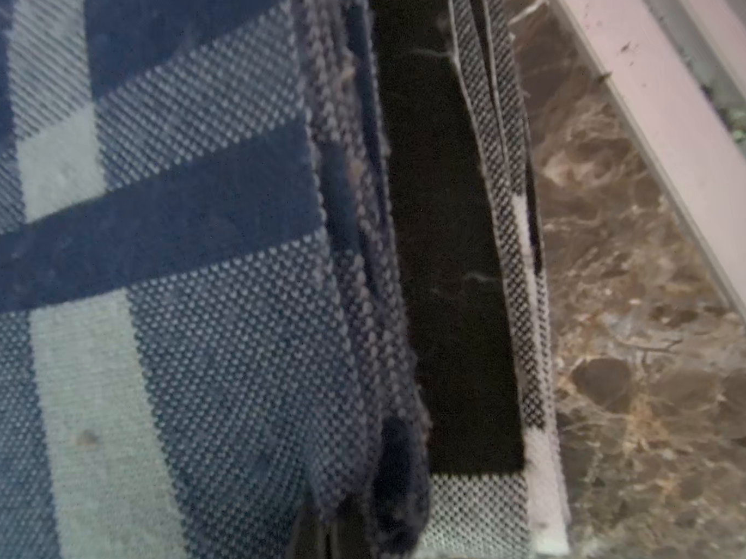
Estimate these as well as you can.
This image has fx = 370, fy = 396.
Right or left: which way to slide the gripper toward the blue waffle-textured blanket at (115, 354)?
left

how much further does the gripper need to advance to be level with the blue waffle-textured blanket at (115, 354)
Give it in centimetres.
approximately 1.1 centimetres

